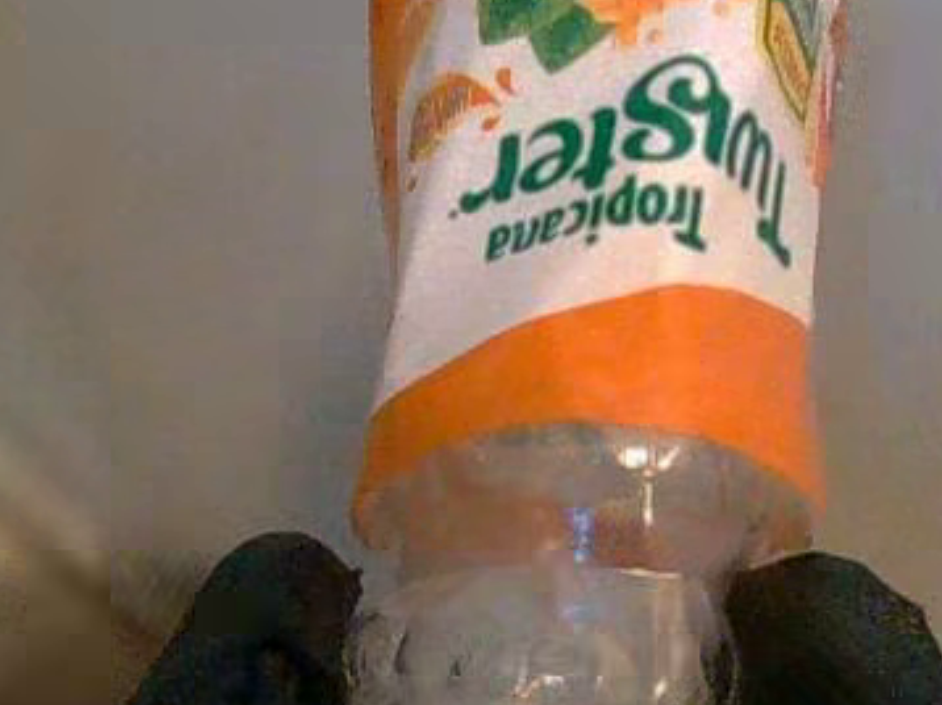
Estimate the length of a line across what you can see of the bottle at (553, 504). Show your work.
Physical size ≈ 3.8 cm
Opposite edges: (356, 495), (808, 517)
Size in the image = √((808 − 356)² + (517 − 495)²) = 453 px
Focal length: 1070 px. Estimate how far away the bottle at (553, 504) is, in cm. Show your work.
Depth = focal length × physical size / size in the image = 1070 × 3.8 / 453 = 9.0 cm
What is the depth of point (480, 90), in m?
0.094
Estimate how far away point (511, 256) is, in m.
0.088
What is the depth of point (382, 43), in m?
0.110
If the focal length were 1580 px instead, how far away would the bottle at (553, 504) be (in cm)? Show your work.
Depth = focal length × physical size / size in the image = 1580 × 3.8 / 453 = 13.3 cm
